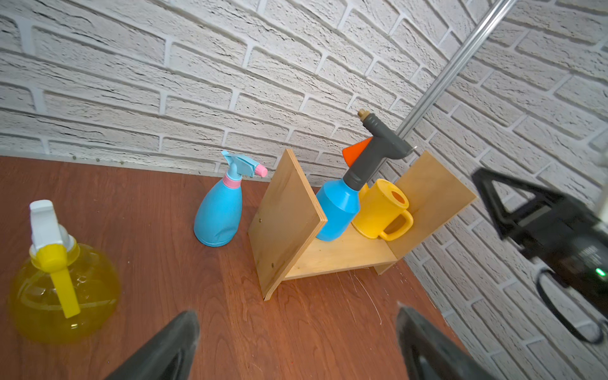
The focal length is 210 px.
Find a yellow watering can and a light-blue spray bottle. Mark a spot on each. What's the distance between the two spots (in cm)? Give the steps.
Yellow watering can: at (383, 201), depth ≈ 50.1 cm
Light-blue spray bottle: at (218, 215), depth ≈ 38.5 cm
Gap across the image ≈ 34.3 cm
Depth gap = 50.1 - 38.5 = 11.6 cm
Total distance = √(gap across the image² + depth gap²) = √(34.3² + 11.6²) = 36.2 cm
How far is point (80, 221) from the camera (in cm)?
35.4
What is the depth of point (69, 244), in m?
0.194
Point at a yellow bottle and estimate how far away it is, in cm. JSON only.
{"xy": [64, 296], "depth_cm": 18.1}
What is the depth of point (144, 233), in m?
0.389
